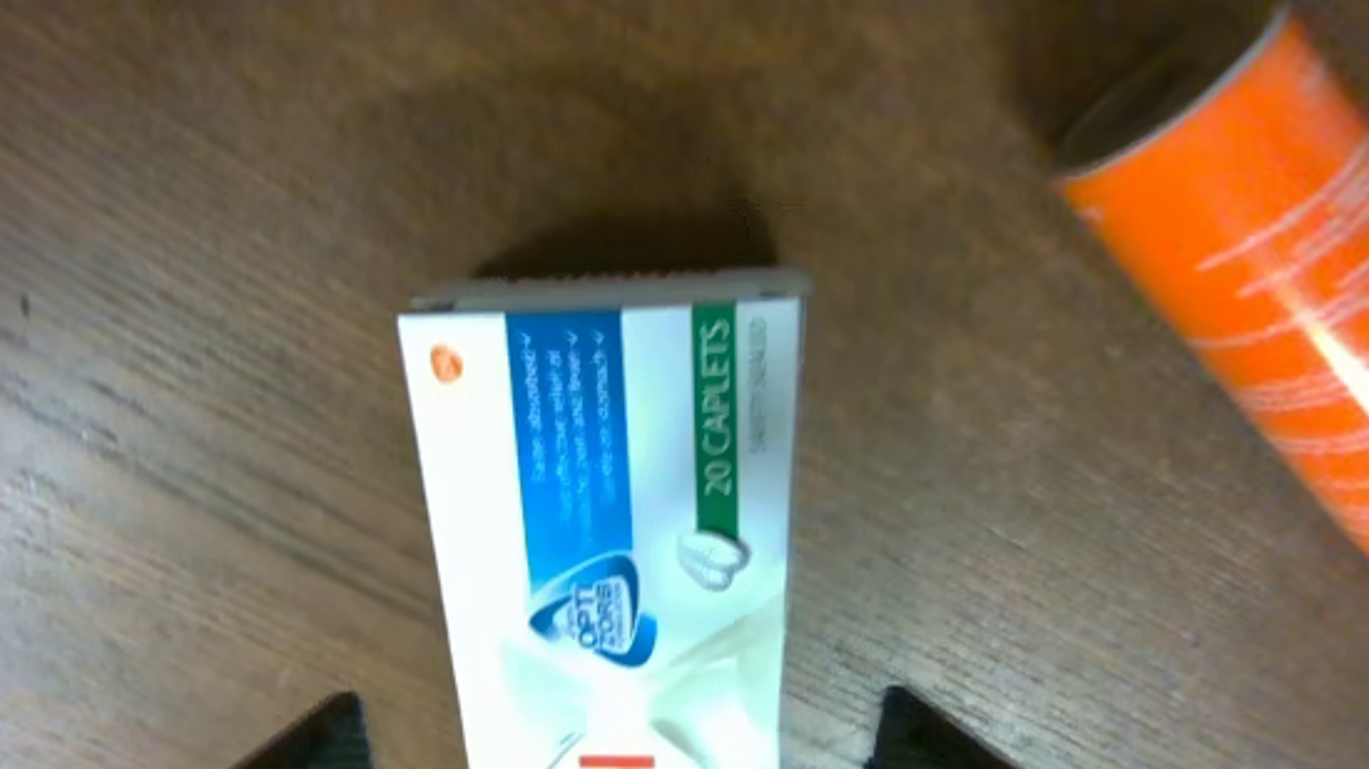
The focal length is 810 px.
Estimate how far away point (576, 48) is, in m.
0.118
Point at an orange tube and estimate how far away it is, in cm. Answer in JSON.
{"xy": [1238, 185], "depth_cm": 9.2}
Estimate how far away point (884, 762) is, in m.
0.091
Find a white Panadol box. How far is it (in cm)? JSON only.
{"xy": [603, 386], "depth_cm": 10.0}
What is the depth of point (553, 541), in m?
0.108
